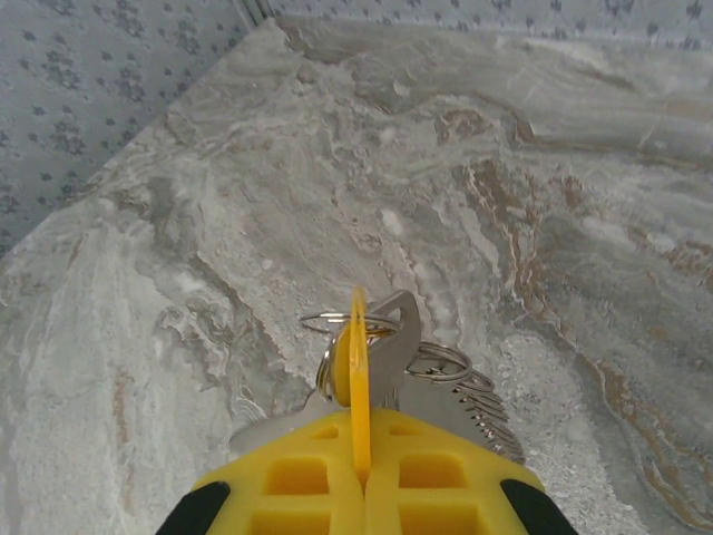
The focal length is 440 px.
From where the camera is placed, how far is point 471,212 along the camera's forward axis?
0.339 metres

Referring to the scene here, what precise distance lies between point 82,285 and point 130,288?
71 millimetres

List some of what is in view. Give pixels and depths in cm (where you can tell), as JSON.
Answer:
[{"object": "thin yellow strip", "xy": [359, 346], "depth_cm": 8.2}, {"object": "keyring", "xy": [451, 370]}]

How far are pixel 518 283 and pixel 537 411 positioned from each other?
86mm

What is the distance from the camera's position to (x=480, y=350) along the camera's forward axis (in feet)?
0.907

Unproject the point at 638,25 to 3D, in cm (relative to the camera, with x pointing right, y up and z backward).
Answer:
(25.6, 22.2, -39.3)

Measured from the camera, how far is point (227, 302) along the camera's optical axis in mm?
370

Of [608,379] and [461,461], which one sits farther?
[608,379]

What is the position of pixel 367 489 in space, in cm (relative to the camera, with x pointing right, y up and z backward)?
(0.1, -3.2, -6.2)

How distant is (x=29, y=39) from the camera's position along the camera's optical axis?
52.8 cm

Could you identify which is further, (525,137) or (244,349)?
(525,137)

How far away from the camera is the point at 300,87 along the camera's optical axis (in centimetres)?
52.6

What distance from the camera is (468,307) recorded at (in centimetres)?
29.6

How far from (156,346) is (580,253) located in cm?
34.0

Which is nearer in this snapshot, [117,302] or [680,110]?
[680,110]

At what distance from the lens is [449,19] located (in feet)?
1.679

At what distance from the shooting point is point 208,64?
70.0 centimetres
